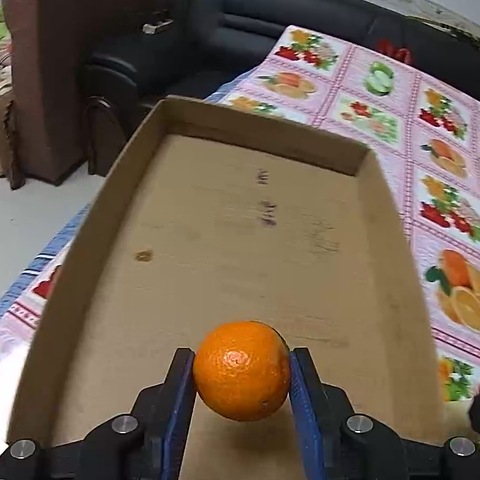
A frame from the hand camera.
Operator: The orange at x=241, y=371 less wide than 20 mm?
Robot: no
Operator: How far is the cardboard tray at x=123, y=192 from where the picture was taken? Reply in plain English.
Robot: Its depth is about 237 mm.
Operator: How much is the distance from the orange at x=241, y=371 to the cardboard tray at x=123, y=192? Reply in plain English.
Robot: Roughly 182 mm in a straight line.
